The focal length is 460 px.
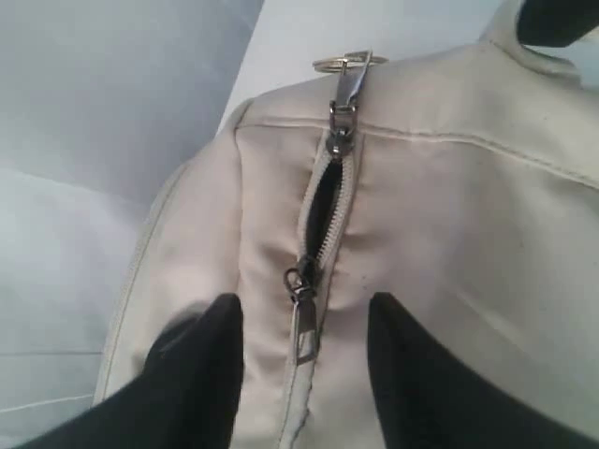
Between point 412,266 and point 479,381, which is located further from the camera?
point 412,266

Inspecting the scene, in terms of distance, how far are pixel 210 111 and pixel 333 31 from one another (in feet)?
0.581

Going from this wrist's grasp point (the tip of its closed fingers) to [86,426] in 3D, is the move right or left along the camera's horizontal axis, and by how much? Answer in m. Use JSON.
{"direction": "left", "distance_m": 0.031}

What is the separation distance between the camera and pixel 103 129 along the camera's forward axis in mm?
429

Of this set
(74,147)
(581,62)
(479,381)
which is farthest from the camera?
(74,147)

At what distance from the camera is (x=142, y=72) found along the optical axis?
0.448m

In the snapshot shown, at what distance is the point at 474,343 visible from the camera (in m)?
0.163

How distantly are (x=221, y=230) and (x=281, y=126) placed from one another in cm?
5.0

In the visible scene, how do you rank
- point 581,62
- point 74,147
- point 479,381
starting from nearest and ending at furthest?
point 479,381, point 581,62, point 74,147

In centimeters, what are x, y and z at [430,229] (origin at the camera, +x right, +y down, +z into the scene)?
(4.9, 1.0, 17.2)

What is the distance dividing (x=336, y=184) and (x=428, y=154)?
0.036m

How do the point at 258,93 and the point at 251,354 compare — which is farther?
the point at 258,93

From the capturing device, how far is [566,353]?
15.7 cm

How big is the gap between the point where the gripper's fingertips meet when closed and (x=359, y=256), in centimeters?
6.1

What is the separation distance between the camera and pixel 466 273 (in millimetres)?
168

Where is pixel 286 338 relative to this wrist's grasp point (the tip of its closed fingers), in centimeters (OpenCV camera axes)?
(-0.6, 2.1, 6.2)

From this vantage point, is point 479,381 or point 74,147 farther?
point 74,147

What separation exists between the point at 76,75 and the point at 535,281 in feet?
1.238

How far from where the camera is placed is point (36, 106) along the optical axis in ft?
1.213

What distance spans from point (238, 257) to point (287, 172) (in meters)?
0.042

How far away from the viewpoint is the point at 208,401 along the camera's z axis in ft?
0.274

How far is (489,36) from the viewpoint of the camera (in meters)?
0.177

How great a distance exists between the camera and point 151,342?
0.659 ft

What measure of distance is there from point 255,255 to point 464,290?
80 mm

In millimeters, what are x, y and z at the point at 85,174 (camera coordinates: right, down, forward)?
(-195, -27, 426)

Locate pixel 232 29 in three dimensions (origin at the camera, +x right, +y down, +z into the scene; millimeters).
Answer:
(-76, -202, 536)

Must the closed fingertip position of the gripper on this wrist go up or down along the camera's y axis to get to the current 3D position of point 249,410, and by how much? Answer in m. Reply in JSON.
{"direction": "down", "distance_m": 0.052}
